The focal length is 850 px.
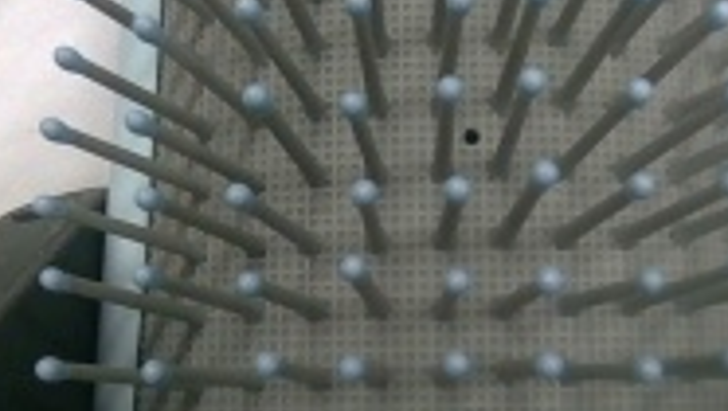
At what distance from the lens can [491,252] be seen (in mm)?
75

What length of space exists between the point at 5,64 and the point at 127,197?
0.042 m

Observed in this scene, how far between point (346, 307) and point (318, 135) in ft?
0.052

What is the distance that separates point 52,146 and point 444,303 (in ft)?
0.193

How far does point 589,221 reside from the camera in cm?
6.9

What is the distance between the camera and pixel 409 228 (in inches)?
2.95

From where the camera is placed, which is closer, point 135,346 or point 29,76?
point 135,346

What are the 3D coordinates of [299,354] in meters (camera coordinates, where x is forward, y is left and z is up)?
(0.073, 0.006, -0.013)

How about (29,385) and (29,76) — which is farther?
(29,76)

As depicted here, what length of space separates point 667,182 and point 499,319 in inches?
0.78

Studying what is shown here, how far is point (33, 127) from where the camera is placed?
0.107 m

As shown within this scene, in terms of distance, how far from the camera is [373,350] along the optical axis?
0.240 ft

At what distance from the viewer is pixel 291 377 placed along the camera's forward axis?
0.226 feet

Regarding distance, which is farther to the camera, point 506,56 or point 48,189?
point 48,189

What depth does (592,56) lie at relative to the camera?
0.073 metres

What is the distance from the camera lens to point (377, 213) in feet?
0.246

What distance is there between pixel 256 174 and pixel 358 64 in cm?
1.3

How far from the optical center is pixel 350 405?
7.2 cm

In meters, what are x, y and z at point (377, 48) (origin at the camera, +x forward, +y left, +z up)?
(0.077, -0.001, 0.014)

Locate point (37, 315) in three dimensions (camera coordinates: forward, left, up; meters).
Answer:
(0.065, 0.025, -0.008)
